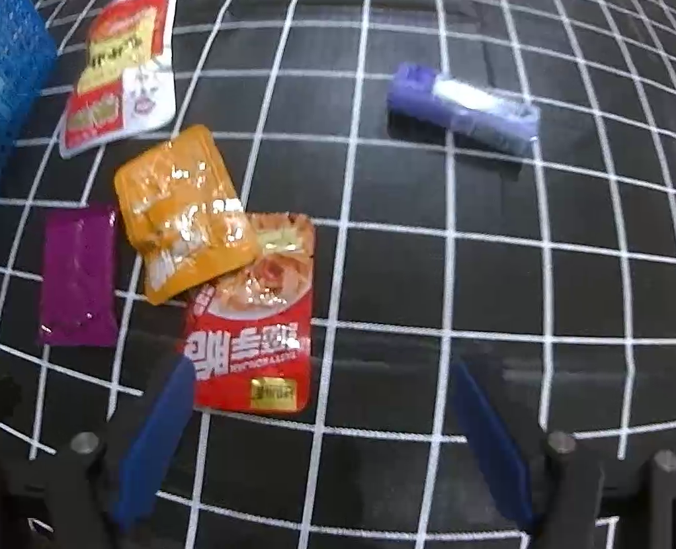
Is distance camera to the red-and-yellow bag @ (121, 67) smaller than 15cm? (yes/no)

No.

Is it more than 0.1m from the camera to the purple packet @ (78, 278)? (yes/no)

Yes.

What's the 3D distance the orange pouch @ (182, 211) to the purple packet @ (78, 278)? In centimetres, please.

6.9cm.

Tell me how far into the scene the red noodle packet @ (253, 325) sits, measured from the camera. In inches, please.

6.9in.

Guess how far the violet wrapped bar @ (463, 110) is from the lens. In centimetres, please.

18.4cm.

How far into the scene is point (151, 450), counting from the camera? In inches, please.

3.1in.

